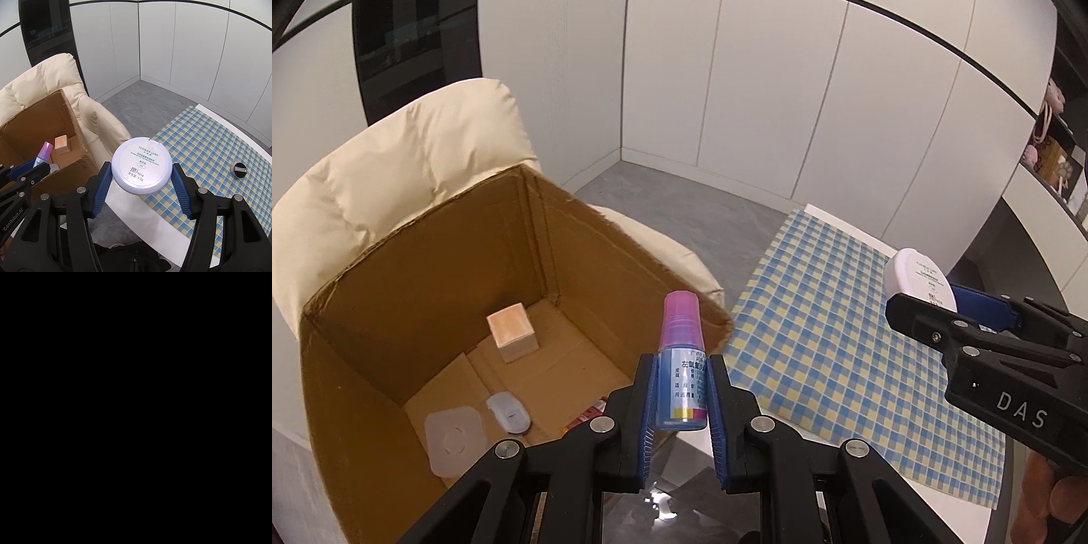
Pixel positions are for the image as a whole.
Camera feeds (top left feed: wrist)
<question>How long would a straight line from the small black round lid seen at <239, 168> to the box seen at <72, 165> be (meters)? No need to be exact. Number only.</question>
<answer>0.44</answer>
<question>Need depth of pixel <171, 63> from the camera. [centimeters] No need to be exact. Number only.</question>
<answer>113</answer>
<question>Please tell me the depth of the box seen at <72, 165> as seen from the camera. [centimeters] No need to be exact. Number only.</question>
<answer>19</answer>
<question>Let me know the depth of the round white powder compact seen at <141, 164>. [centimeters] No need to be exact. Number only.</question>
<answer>11</answer>
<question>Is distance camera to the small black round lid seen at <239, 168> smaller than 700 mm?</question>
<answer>yes</answer>
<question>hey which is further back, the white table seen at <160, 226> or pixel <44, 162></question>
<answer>white table seen at <160, 226></answer>
